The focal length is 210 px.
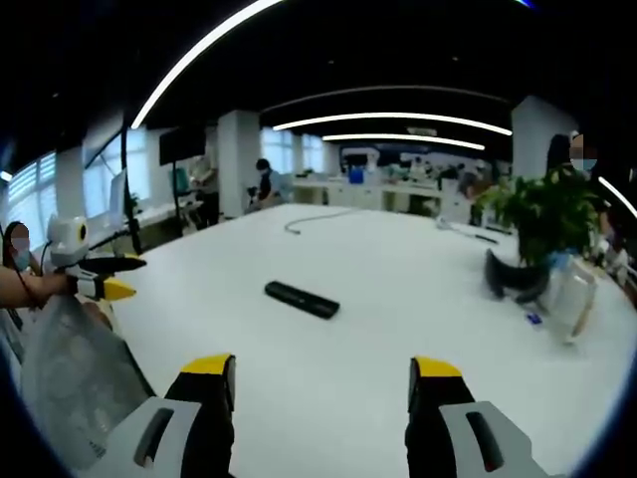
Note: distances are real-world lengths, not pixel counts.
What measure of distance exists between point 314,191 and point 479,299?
3.37m

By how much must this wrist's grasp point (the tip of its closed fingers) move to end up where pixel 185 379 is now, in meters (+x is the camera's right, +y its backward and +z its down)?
(-0.073, 0.057, 0.002)

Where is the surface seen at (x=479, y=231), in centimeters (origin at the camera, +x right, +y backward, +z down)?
(75.6, -78.5, -11.8)

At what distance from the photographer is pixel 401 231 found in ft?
2.49

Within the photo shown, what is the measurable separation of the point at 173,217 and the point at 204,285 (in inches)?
74.66

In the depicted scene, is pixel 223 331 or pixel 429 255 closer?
pixel 223 331

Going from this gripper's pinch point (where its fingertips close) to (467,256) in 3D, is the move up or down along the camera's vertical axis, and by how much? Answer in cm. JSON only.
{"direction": "up", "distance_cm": 5.5}

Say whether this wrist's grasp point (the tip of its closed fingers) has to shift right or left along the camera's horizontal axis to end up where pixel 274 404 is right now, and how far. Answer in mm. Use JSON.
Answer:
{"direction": "left", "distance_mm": 61}

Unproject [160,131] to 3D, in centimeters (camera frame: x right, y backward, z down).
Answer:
(-275.8, -238.6, -216.4)

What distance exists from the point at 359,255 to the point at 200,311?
1.339ft

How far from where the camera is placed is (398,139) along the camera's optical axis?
449.1 centimetres

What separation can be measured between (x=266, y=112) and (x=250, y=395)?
4.59 metres

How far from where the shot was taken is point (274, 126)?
4.27 m

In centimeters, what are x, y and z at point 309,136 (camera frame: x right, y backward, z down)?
(-28.9, -511.6, -327.9)

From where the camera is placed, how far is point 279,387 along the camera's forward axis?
0.679ft

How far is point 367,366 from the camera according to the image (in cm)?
23.3

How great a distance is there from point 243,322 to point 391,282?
29.8 cm

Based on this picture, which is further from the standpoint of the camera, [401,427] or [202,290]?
[202,290]

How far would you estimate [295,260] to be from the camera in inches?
21.06

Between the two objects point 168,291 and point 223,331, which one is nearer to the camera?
point 223,331

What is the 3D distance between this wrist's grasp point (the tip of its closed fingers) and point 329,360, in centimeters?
14.2

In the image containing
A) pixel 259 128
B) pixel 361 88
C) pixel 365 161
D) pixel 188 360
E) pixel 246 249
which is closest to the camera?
pixel 188 360

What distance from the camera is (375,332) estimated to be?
0.29m

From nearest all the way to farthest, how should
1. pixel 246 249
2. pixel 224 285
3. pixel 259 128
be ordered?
pixel 224 285, pixel 246 249, pixel 259 128

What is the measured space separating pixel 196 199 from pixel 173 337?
222.9cm

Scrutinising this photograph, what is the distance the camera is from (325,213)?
1.06m

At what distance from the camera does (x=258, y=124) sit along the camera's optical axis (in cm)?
331.5
